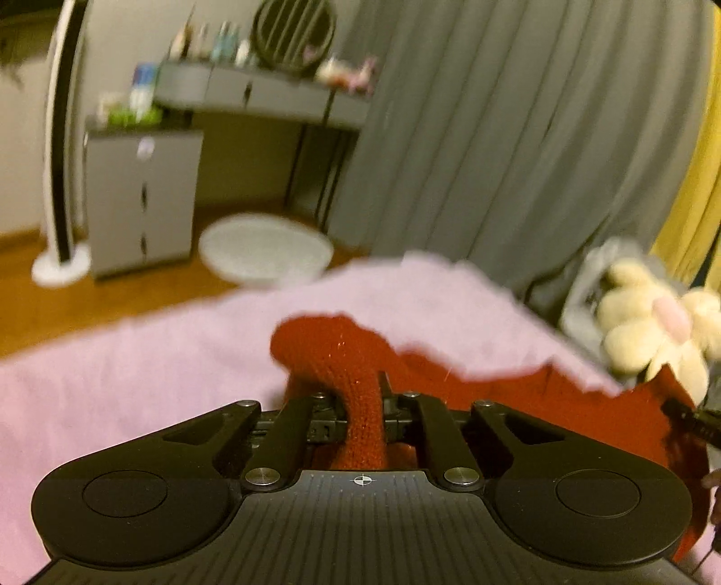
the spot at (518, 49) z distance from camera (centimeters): 86.9
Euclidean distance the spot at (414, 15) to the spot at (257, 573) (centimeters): 166.3
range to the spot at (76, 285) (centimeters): 86.9
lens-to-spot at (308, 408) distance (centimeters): 9.7
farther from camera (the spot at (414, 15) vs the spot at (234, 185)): spot at (234, 185)
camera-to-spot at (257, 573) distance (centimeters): 3.6
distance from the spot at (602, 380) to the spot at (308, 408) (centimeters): 56.2
